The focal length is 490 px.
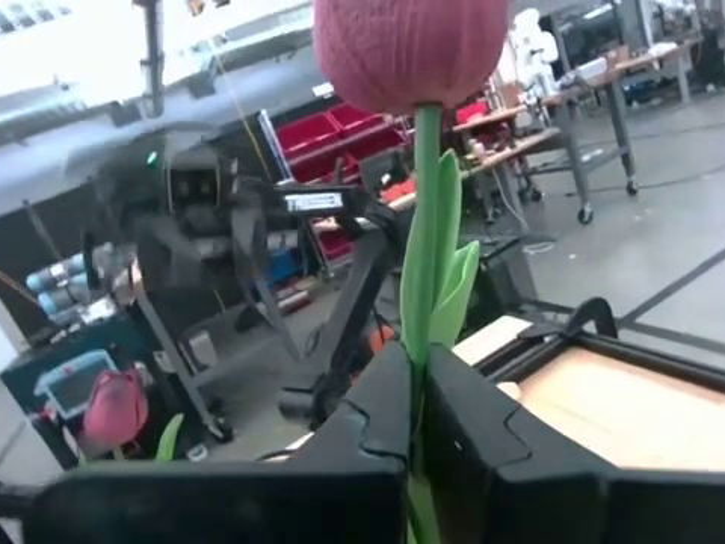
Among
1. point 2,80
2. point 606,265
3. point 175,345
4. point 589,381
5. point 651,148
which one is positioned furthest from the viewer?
point 651,148

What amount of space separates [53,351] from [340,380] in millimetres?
2163

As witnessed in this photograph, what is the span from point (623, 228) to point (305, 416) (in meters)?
3.33

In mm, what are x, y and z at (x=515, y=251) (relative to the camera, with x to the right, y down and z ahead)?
(752, -99, 2371)

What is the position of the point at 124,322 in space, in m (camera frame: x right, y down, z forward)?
(-1.140, 0.243, 2.353)

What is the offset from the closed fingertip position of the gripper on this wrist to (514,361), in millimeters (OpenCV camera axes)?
(214, 115, 612)

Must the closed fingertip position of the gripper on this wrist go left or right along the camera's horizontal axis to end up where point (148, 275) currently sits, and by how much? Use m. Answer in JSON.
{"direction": "left", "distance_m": 0.183}

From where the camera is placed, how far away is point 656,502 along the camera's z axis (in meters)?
0.03

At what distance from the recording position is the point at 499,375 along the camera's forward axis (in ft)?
2.31

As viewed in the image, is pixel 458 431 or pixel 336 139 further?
pixel 336 139

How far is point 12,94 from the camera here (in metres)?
4.06

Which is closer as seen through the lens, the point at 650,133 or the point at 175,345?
the point at 175,345

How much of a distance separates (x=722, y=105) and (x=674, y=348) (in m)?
4.48

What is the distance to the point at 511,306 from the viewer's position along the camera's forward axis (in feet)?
7.92

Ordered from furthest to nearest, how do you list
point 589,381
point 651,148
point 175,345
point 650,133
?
point 650,133 → point 651,148 → point 175,345 → point 589,381

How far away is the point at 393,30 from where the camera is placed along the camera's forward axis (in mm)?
87

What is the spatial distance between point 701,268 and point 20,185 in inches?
199.68

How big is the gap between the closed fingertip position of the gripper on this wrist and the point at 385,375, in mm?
26

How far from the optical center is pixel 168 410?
2.59 meters

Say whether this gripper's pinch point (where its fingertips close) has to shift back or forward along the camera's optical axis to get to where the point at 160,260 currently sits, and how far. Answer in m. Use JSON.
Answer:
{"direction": "forward", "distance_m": 0.283}

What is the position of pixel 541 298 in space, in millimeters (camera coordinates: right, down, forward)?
(1042, 154, 2808)

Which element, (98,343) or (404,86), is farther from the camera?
(98,343)

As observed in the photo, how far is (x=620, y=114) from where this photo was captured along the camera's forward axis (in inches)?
144.54

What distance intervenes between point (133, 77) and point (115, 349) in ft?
9.56

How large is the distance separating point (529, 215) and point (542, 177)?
0.57m

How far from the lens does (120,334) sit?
2.35 meters

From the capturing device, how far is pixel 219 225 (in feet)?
1.47
